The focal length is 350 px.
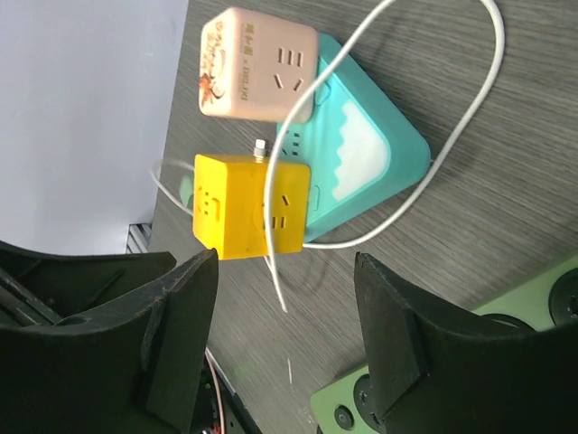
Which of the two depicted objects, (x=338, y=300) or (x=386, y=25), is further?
(x=338, y=300)

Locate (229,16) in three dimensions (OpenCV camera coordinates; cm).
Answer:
(-3.2, -10.5, 18.4)

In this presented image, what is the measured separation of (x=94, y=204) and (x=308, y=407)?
43.2 cm

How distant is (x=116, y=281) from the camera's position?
0.239 m

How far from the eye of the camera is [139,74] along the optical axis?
46.7 centimetres

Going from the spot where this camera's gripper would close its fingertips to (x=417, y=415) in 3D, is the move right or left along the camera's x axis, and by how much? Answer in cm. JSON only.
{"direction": "right", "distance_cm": 3.0}

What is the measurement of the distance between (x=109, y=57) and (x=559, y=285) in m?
0.498

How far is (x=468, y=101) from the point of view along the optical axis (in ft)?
0.622

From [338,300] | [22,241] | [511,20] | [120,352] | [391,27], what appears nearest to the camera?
[120,352]

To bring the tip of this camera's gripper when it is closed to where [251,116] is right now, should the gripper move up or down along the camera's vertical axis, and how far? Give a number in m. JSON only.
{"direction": "up", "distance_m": 0.076}

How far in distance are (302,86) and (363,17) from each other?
7.2 centimetres

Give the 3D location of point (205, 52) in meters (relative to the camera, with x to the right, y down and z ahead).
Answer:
(-0.052, -0.101, 0.216)

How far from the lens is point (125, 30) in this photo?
43.0 cm

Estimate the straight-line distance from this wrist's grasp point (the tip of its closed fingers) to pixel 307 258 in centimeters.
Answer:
14.5

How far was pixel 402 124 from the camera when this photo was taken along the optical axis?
0.186 meters

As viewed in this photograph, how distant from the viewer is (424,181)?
0.211 m

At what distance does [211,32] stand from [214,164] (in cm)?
7.7

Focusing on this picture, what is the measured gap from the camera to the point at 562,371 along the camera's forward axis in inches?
1.51

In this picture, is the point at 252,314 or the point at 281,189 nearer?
the point at 281,189

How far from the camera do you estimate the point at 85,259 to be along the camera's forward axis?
0.751 ft

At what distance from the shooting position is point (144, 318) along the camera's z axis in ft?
0.255

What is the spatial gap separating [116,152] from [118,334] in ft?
1.668

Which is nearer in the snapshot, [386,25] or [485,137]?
[485,137]

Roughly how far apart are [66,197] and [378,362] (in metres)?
0.536

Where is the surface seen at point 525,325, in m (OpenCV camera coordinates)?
(0.103, 0.048, 0.154)

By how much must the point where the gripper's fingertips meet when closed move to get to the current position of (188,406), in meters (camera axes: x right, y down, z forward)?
(-0.029, 0.042, -0.039)

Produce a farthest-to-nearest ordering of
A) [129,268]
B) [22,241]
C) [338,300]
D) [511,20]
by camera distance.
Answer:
[22,241] → [338,300] → [129,268] → [511,20]
